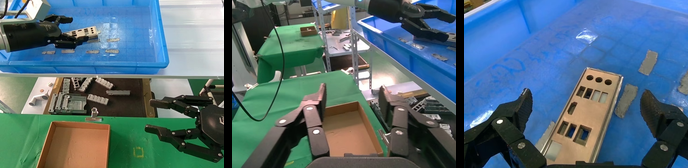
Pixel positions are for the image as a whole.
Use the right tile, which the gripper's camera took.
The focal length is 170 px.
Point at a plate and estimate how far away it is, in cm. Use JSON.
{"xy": [587, 106], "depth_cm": 19.0}
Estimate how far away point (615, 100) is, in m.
0.192
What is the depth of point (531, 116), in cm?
20.9
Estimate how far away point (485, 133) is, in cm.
10.4
